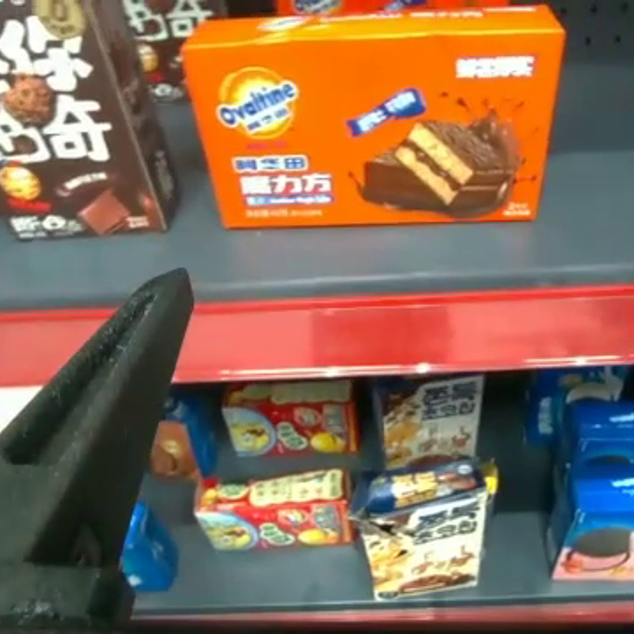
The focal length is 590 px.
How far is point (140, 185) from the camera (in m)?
0.308
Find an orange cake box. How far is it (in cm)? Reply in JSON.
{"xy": [375, 113], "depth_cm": 28.0}
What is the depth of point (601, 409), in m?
0.584
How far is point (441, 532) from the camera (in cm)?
50.4
